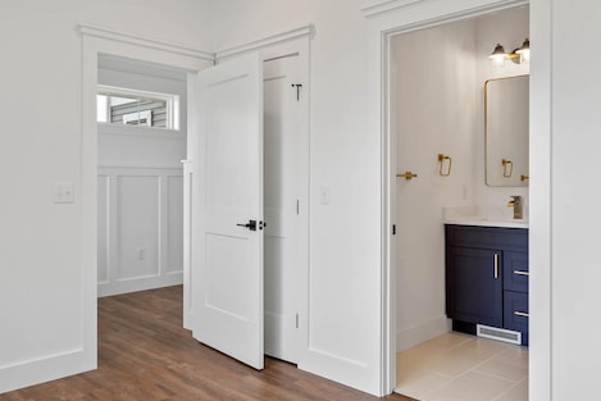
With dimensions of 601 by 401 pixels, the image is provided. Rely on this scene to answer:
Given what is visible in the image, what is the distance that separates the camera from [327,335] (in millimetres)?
3209

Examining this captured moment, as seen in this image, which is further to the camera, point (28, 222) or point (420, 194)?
point (420, 194)

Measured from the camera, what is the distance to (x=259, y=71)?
10.9 ft

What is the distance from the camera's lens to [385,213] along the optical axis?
2.92m

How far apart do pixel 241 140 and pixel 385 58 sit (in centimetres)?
109

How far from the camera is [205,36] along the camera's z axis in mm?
3984

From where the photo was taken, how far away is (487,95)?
4356 millimetres

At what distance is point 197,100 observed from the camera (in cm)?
390

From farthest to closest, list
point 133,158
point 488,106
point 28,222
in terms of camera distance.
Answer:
point 133,158
point 488,106
point 28,222

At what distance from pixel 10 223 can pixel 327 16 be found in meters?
2.23

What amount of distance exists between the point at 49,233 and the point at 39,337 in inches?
24.5

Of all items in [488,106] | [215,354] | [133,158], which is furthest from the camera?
[133,158]

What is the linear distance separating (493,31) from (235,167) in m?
2.48

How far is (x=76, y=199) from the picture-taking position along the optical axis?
3285mm

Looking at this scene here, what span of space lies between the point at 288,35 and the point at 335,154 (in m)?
0.88

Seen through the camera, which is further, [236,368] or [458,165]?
[458,165]

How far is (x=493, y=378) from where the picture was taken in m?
3.16

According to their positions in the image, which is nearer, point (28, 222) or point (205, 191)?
point (28, 222)

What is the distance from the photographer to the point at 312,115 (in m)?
3.28

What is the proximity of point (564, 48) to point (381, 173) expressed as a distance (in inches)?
42.8

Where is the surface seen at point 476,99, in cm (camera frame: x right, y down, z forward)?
(148, -86, 440)

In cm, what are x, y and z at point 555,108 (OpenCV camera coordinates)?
(110, -40, 223)

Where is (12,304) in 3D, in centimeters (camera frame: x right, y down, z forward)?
(-167, 60, 305)
